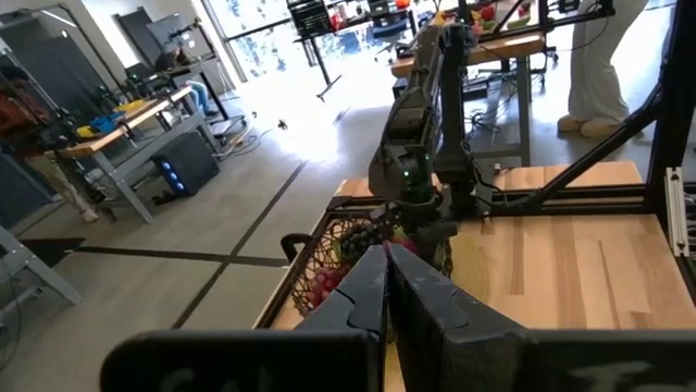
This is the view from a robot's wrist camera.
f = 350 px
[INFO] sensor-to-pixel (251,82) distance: 18 feet
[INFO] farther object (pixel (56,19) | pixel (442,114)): pixel (56,19)
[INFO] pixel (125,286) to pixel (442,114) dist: 9 feet
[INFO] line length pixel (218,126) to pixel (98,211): 6 feet
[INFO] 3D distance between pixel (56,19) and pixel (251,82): 8 feet
